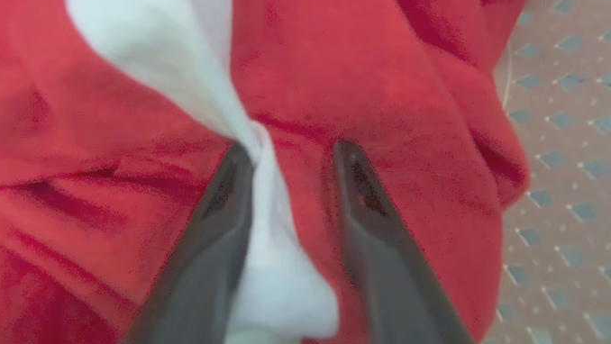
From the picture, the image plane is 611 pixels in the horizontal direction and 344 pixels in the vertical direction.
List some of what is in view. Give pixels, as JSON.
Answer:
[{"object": "clothing", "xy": [362, 37]}]

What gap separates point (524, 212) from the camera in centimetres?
12.5

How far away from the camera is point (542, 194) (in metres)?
0.12

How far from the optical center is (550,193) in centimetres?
11.8

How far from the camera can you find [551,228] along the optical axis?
117mm

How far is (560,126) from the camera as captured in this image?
4.55 inches

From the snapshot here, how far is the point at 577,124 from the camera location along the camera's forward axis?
4.37 inches
